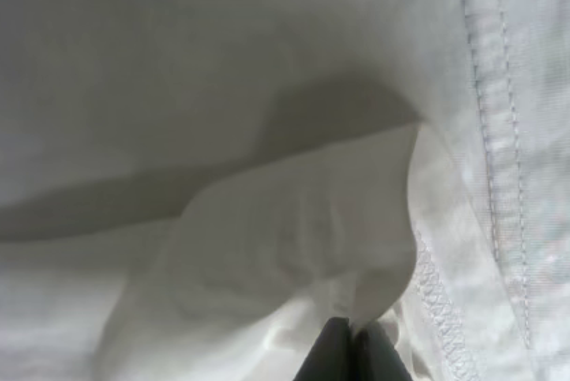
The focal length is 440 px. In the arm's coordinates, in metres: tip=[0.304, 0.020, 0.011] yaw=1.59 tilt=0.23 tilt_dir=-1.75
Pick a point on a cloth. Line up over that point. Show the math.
Cloth: pixel (145, 62)
Spot straight below the gripper: (370, 285)
Error right in the picture ≈ -0.056 m
Error up in the picture ≈ 0.054 m
Picture right, in the arm's axes = (cos(yaw), sin(yaw)) = (cos(1.59), sin(1.59)) = (-0.019, 1.000)
Picture up, in the arm's axes = (-sin(yaw), cos(yaw)) = (-1.000, -0.019)
Move = error right × picture right + error up × picture up = -0.056 × (-0.019, 1.000) + 0.054 × (-1.000, -0.019) = (-0.053, -0.057) m
Goal = tip + move = (0.304, 0.020) + (-0.053, -0.057) = (0.251, -0.037) m
Distance to move = √((-0.053)² + (-0.057)²) = 0.078 m
Lined up to begin with (within 0.02 m)? 0.078 ≥ 0.02, so no
